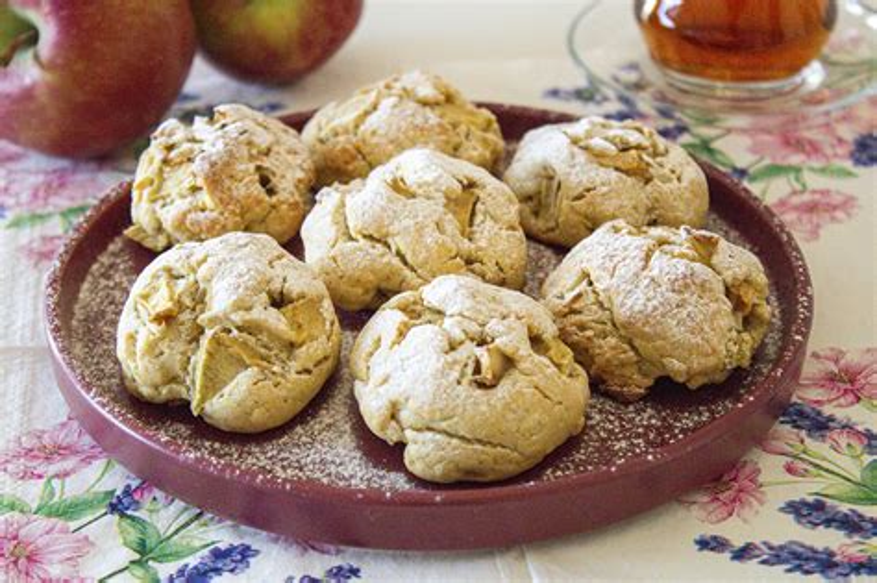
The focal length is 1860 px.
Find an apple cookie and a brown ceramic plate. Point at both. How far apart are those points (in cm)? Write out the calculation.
Apple cookie: at (467, 380), depth ≈ 55.4 cm
Brown ceramic plate: at (367, 471), depth ≈ 56.3 cm
Offset across the image ≈ 4.1 cm
Depth offset = 56.3 - 55.4 = 0.9 cm
Straight-line distance = sqrt(offset across the image^2 + depth offset^2) = sqrt(4.1^2 + 0.9^2) = 4.2 cm
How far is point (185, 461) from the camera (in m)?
0.55
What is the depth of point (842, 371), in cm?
63.0
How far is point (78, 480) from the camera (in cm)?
58.9
